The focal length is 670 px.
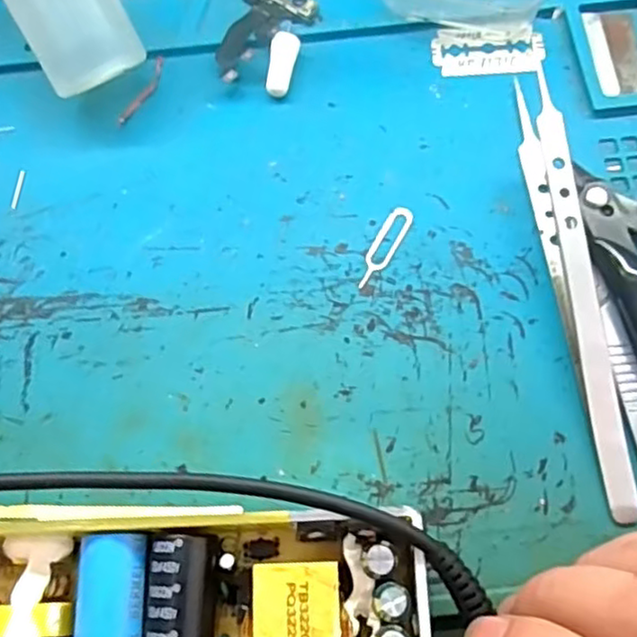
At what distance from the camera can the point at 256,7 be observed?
0.26 meters

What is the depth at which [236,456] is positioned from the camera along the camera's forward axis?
0.681 feet

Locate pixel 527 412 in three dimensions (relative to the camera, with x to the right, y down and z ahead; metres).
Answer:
(0.066, 0.030, 0.211)

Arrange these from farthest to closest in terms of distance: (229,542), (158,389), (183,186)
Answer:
(183,186), (158,389), (229,542)

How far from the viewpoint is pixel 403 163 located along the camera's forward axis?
0.24m

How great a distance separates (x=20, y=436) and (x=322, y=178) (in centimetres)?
13.4

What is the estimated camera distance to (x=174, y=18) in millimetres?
259

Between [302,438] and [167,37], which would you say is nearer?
[302,438]

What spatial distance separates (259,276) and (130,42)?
97mm

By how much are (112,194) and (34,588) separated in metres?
0.13

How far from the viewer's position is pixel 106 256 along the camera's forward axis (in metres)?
0.23

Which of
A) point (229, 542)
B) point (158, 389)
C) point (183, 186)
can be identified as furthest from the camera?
point (183, 186)

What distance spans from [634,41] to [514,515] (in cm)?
18.5

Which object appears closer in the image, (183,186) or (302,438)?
(302,438)

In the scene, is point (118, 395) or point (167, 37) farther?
point (167, 37)

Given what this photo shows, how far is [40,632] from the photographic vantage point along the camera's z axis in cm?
17.3

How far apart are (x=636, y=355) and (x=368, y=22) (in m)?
0.16

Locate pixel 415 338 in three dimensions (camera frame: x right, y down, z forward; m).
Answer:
(0.032, 0.007, 0.219)

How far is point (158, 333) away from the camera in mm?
222

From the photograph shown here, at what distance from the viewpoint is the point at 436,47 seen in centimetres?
25.6

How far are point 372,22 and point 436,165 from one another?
0.214 ft

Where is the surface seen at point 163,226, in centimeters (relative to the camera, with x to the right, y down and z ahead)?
(-5.5, -3.3, 23.5)

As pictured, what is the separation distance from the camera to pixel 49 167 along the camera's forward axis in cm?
24.3
